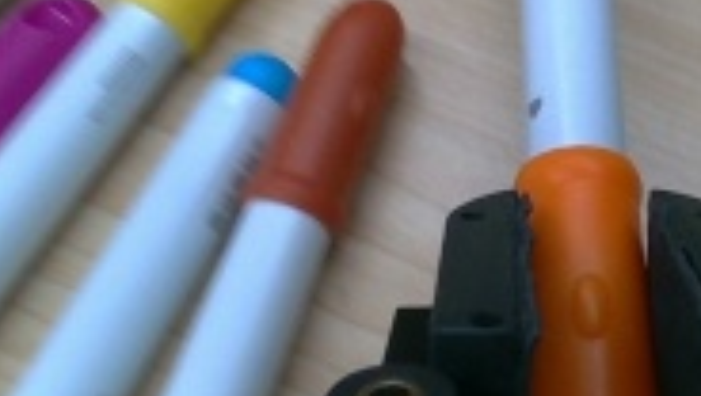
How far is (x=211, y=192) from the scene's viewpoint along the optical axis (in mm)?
145

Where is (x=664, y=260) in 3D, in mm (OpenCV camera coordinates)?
(33, 7, 84)

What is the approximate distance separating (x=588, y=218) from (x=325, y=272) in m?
0.064

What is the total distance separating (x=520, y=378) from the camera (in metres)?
0.071

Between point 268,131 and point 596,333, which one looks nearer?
point 596,333

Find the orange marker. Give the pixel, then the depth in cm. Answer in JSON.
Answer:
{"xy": [573, 51], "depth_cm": 11.4}

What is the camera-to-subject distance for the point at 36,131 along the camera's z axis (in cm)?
15.5

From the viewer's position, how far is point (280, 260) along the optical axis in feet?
0.440

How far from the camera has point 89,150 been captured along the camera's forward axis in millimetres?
157

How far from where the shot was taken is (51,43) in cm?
16.5

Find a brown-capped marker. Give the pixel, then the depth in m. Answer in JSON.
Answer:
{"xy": [283, 222], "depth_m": 0.136}

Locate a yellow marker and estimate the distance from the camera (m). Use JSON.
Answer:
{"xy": [17, 165], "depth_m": 0.152}

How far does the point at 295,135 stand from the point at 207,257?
0.081 feet

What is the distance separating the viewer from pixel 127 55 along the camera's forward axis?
16.1cm

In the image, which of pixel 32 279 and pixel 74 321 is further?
pixel 32 279

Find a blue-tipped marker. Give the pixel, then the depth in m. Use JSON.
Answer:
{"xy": [123, 371], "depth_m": 0.135}

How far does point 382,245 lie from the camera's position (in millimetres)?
148

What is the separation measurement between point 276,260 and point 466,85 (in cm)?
5.3

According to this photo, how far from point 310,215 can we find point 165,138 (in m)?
0.043

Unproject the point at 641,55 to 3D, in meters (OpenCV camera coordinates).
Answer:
(0.057, -0.028, 0.156)

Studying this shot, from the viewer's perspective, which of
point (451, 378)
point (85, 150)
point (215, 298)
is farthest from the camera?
point (85, 150)
